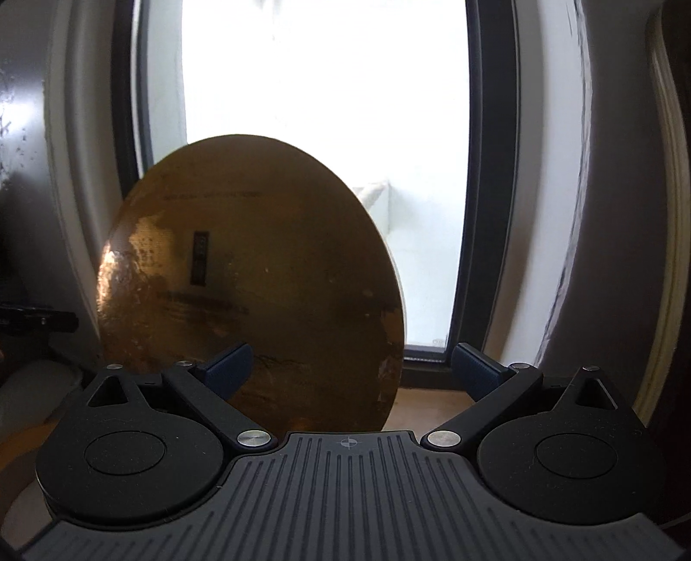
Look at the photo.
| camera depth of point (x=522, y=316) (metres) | 0.304 |
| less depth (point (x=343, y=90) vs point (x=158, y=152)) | point (x=343, y=90) |
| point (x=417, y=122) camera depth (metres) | 0.274 |
